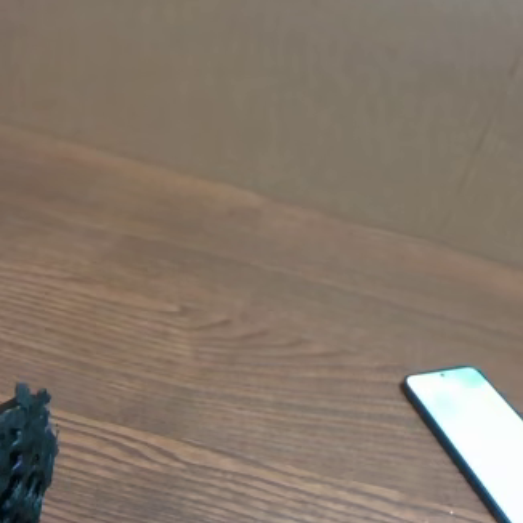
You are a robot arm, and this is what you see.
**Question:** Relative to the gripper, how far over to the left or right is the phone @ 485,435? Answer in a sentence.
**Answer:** The lateral shift required before the jaws line up with the phone @ 485,435 is 12.5 centimeters to the right.

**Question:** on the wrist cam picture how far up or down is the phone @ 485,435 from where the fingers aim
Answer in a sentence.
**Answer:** The gripper's vertical error to the phone @ 485,435, expressed in its own frame, is 20.3 centimeters down.

